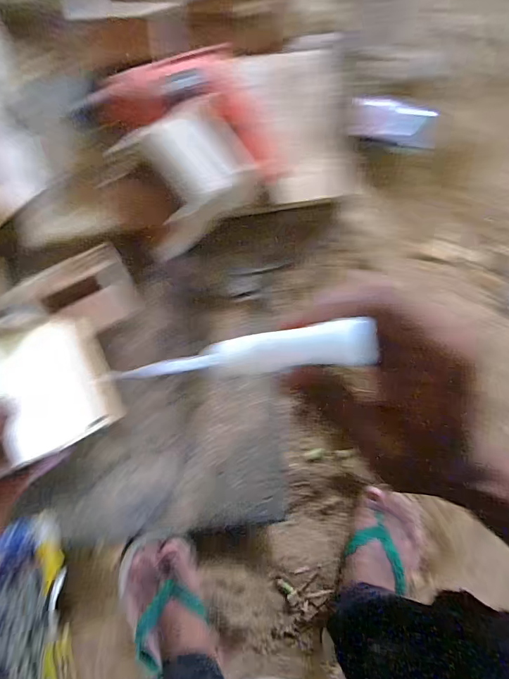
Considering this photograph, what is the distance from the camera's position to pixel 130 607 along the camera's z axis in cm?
51.3

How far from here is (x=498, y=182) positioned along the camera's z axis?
2.140 ft

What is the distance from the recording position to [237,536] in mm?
535

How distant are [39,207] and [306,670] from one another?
743 millimetres

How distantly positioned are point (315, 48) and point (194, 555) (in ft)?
2.37

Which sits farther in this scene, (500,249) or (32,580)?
(500,249)

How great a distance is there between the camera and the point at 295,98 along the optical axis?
1.890 feet

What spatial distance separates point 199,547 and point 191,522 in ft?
0.11

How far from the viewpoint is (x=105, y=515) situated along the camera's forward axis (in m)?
0.52

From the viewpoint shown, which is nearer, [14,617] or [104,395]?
[104,395]

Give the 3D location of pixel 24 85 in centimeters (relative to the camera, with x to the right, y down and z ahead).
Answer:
(-28.4, -31.1, 49.9)

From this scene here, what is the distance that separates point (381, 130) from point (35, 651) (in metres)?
0.78

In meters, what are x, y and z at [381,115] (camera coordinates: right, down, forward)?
(0.178, -0.314, 0.572)

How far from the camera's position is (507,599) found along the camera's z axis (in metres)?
0.57

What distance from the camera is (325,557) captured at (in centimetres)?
56.3

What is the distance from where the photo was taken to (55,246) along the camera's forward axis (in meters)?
0.50

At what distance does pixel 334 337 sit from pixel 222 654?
0.59 m

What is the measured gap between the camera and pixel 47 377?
30.7cm

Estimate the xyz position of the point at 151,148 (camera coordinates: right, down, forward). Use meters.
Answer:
(-0.111, -0.203, 0.432)

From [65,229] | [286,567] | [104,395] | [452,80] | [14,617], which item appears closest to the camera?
[104,395]

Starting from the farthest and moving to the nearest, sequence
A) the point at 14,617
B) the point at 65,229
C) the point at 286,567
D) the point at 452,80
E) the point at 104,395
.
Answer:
the point at 452,80 → the point at 286,567 → the point at 65,229 → the point at 14,617 → the point at 104,395

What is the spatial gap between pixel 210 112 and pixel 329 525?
1.844ft

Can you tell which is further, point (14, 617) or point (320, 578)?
point (320, 578)
